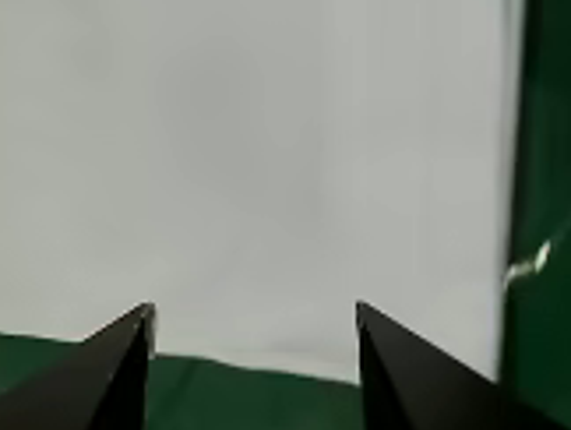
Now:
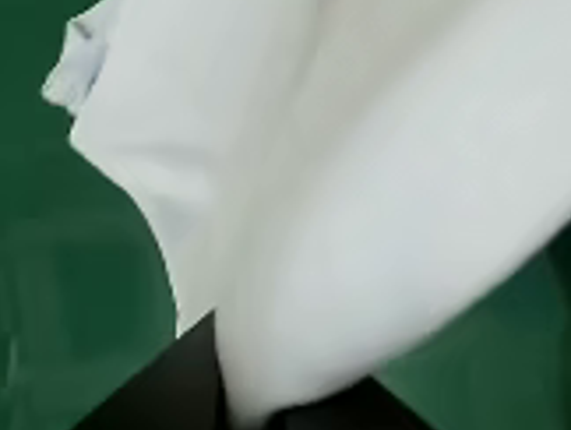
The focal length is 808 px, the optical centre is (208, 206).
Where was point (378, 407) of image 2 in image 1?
on the gripper
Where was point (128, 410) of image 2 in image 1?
on the gripper
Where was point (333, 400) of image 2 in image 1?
on the gripper
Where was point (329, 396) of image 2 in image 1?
on the gripper
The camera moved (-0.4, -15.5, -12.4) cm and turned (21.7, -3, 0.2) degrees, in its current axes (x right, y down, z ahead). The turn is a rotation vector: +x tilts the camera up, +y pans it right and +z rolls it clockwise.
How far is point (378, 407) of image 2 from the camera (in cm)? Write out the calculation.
In image 1: it moves with the camera, so can't triangulate
Depth ≈ 11.9 cm
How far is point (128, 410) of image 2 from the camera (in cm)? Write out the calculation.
In image 1: it moves with the camera, so can't triangulate
Depth ≈ 11.5 cm
